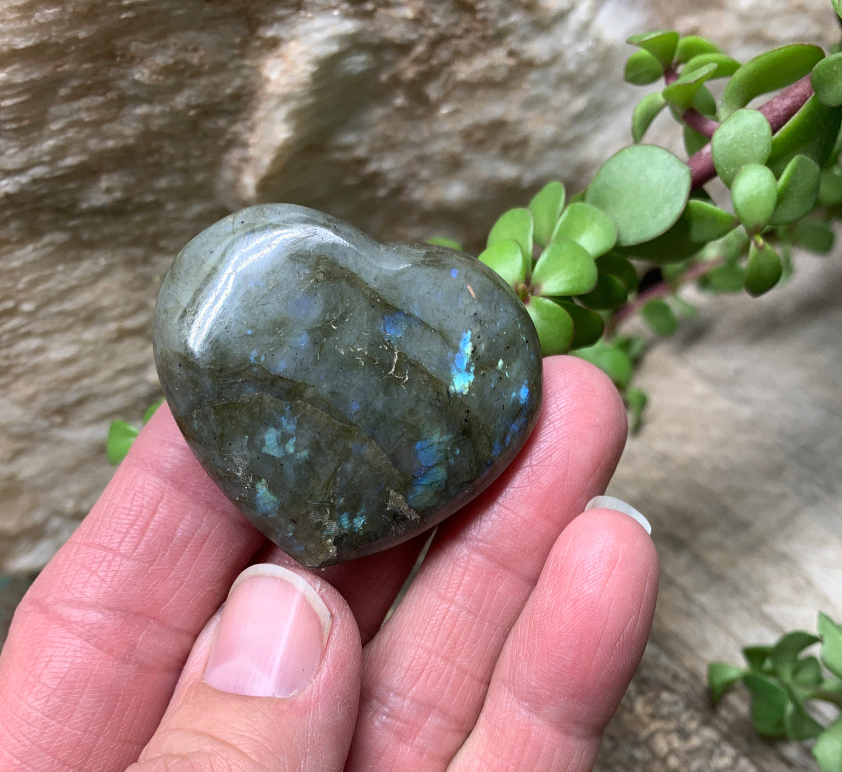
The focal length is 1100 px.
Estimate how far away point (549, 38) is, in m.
0.20
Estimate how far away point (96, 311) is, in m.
0.19
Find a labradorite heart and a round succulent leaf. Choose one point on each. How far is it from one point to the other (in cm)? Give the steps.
Labradorite heart: at (342, 376), depth ~ 14.1 cm
Round succulent leaf: at (769, 74), depth ~ 15.0 cm
Offset in the image plane ~ 7.1 cm
Depth offset = 15.0 - 14.1 = 0.9 cm
Distance = sqrt(offset in the image plane**2 + depth offset**2) = sqrt(7.1**2 + 0.9**2) = 7.2 cm
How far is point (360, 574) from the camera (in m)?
0.17
